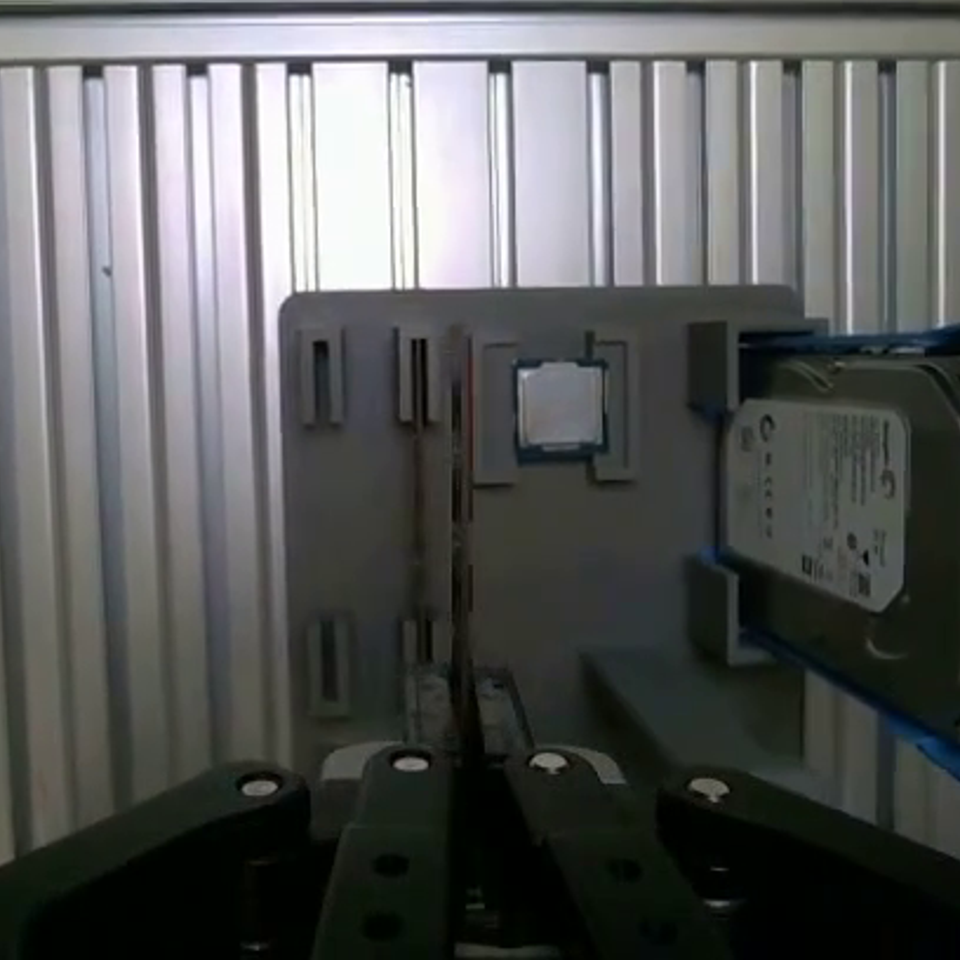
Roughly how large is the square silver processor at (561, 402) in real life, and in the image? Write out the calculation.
Real span ≈ 3.7 cm
Opposite edges: (561, 361), (561, 457)
Span in pixels = 457 − 361 = 96 px
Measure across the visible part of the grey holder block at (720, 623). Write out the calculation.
Real span ≈ 4.5 cm
Opposite edges: (692, 557), (738, 666)
Span in pixels = √((738 − 692)² + (666 − 557)²) = 118 px
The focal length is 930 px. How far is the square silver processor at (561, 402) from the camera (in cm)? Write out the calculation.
Depth = focal length × real span ÷ span in pixels = 930 × 3.7 ÷ 96 = 35.8 cm
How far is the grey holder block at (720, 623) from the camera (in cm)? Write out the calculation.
Depth = focal length × real span ÷ span in pixels = 930 × 4.5 ÷ 118 = 35.5 cm
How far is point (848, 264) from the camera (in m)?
0.376
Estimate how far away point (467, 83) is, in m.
0.362
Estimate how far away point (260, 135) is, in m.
0.359
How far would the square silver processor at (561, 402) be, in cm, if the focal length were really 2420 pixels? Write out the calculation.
Depth = focal length × real span ÷ span in pixels = 2420 × 3.7 ÷ 96 = 93.3 cm
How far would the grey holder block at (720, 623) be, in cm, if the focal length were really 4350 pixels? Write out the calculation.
Depth = focal length × real span ÷ span in pixels = 4350 × 4.5 ÷ 118 = 165.9 cm
